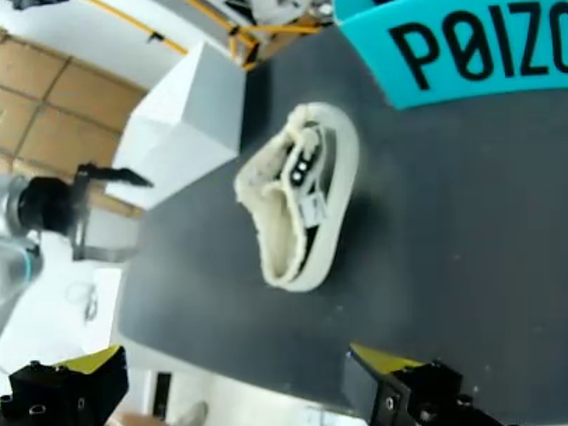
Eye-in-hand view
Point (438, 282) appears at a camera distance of 27 centimeters.
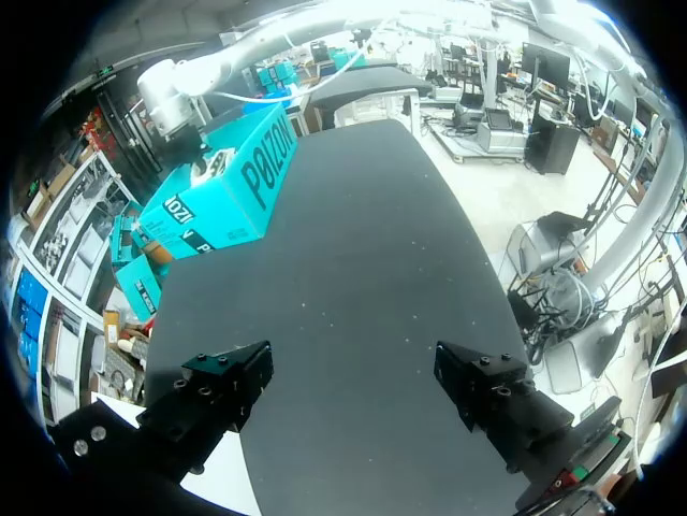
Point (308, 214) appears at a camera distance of 42 centimeters.
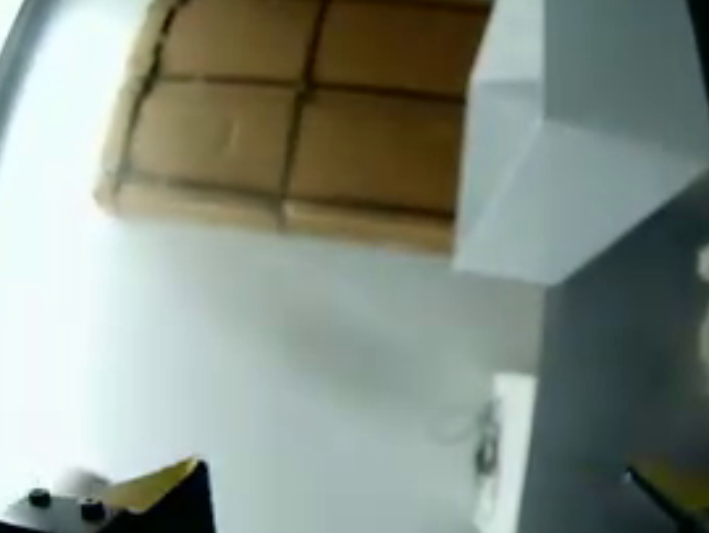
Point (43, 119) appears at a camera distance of 180 centimeters.
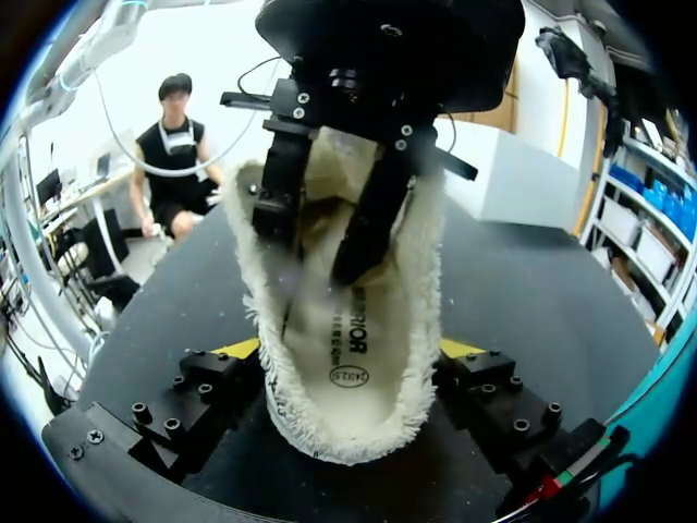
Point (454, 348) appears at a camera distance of 9 centimeters.
